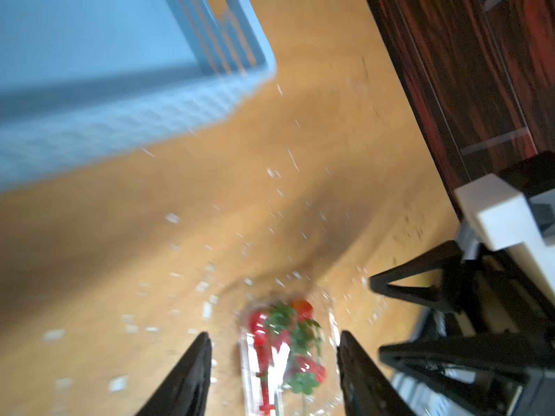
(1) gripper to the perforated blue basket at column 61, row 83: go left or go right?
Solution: Left.
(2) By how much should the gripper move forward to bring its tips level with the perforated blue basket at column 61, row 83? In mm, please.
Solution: 142 mm.
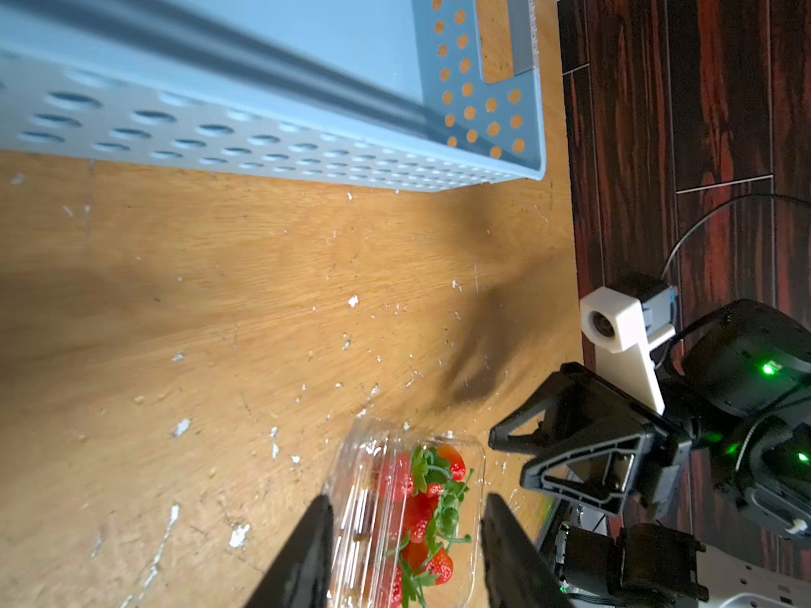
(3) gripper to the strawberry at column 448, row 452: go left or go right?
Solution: Right.
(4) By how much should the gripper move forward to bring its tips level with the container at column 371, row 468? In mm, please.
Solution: 100 mm.
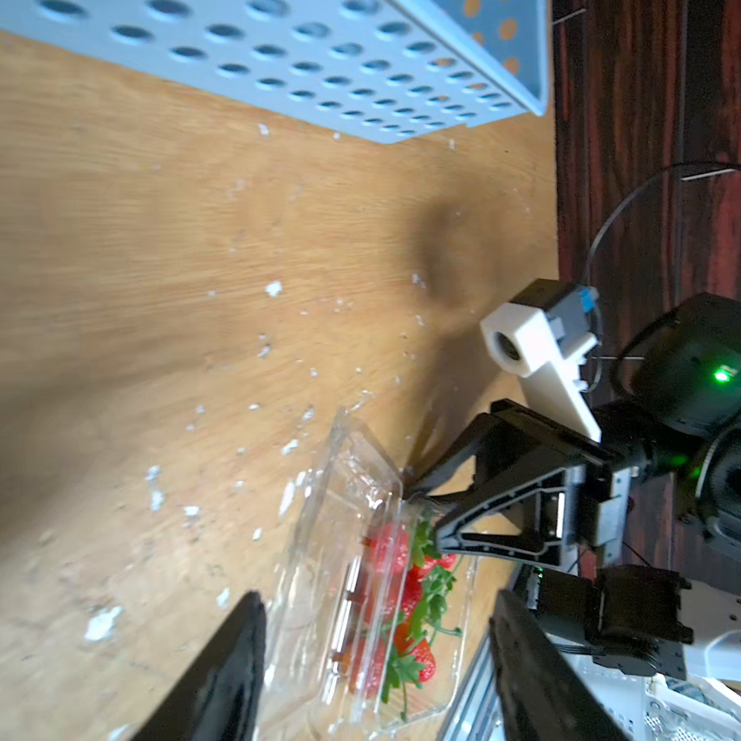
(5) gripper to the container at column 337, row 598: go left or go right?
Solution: Left.
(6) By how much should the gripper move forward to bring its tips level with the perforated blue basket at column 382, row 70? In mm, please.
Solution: 99 mm.
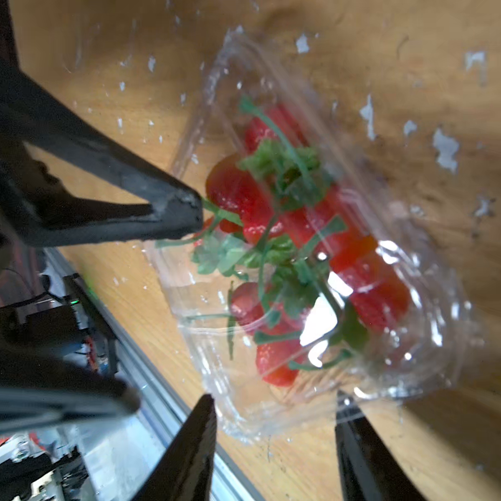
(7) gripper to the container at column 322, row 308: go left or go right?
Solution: Right.
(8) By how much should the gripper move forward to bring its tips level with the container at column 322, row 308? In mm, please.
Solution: 12 mm.
